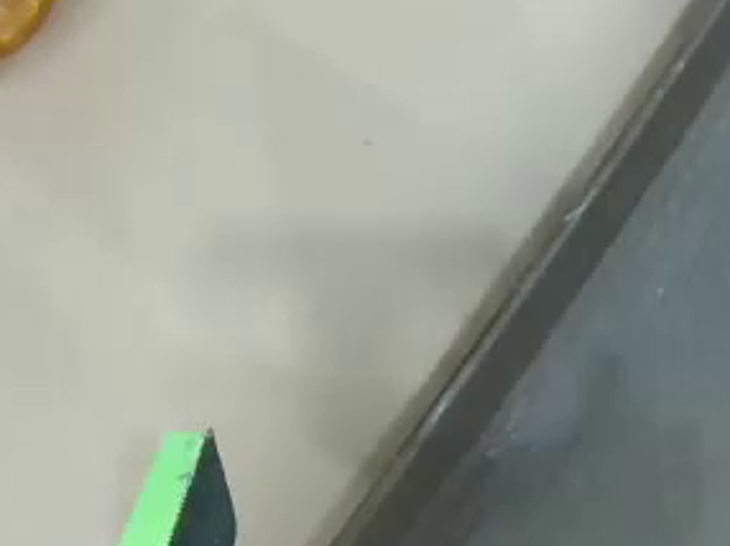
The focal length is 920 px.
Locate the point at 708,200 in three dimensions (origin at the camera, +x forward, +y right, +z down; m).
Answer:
(0.250, 0.097, -0.020)

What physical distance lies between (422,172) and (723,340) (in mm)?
98

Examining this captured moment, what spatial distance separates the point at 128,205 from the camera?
249 millimetres

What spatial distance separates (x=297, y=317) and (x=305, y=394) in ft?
0.068

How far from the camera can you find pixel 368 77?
0.825 feet

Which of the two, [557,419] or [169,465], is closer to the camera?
[169,465]

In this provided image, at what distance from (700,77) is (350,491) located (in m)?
0.152

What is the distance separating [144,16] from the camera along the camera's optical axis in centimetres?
25.0

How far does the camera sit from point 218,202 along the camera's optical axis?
9.81 inches

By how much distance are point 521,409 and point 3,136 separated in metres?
0.163

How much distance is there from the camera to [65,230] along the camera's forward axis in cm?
24.8

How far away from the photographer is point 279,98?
251 millimetres

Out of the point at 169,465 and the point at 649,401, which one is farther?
the point at 649,401

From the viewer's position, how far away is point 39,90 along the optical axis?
24.9 cm

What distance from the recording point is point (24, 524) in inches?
9.64

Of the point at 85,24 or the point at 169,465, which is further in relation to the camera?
the point at 85,24

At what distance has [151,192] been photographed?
0.816ft

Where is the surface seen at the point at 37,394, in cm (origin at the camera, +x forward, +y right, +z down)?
(24.6, -9.2, 3.4)

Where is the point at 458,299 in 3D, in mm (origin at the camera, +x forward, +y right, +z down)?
(250, 25, 7)

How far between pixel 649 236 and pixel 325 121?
96 millimetres

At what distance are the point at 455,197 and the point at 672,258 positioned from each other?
64mm
